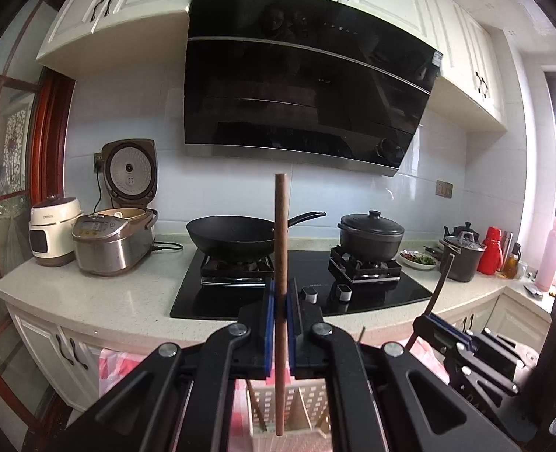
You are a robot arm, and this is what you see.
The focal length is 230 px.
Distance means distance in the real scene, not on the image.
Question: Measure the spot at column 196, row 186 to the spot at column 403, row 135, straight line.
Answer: 89.6cm

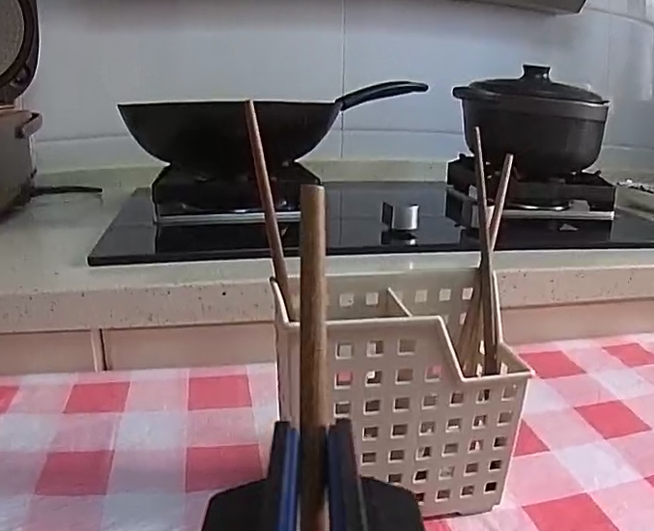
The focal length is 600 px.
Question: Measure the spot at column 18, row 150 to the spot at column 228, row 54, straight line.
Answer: 42.4cm

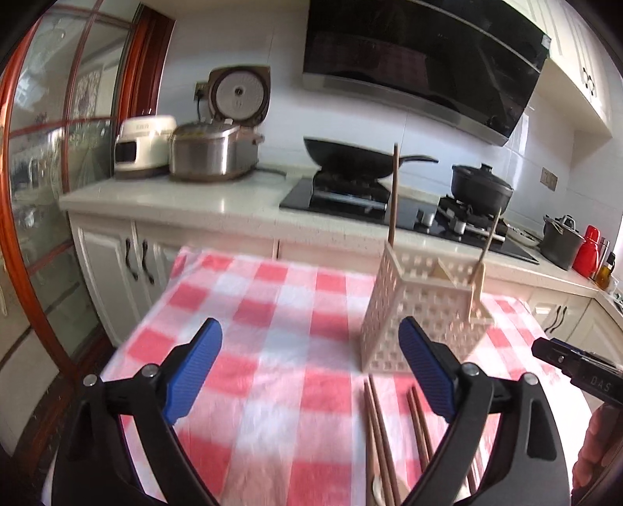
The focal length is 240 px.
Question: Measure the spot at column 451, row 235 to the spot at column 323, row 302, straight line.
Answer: 37.9cm

